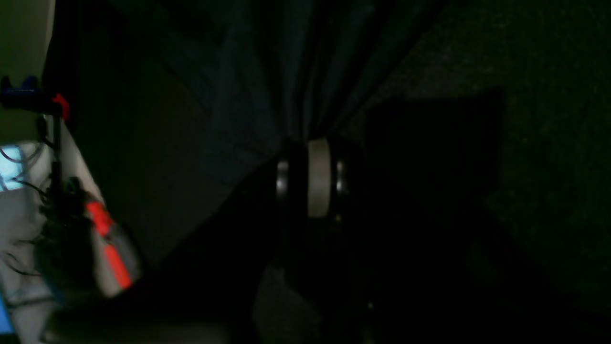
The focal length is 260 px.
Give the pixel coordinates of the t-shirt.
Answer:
[267, 72]

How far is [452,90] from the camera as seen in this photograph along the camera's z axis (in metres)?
0.109

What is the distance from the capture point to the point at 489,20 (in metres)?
0.098
